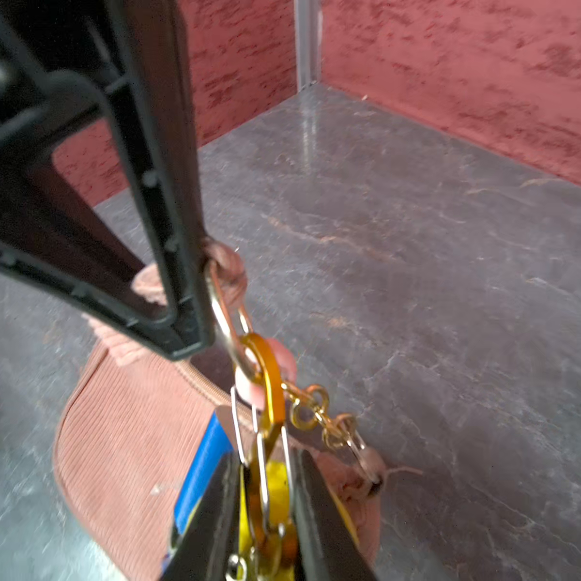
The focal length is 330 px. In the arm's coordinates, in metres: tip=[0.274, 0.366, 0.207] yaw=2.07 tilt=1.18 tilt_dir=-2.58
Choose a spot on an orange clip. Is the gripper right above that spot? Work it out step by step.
Orange clip: pixel (269, 381)
Going straight down, the gripper lands at: (262, 470)
Gap right in the picture ~ 0.004 m
Gap up in the picture ~ 0.016 m
Picture right, in the arm's axes = (cos(yaw), sin(yaw)) = (cos(2.07), sin(2.07)) = (-0.479, 0.878)
Picture up, in the arm's axes = (-sin(yaw), cos(yaw)) = (-0.878, -0.479)
Move = gap right * picture right + gap up * picture up = 0.004 * (-0.479, 0.878) + 0.016 * (-0.878, -0.479) = (-0.016, -0.004) m
Goal = tip + move = (0.274, 0.366) + (-0.016, -0.004) = (0.258, 0.362) m
Distance to move = sqrt((-0.016)**2 + (-0.004)**2) = 0.016 m
Lined up (within 0.02 m)? 0.016 < 0.02, so yes
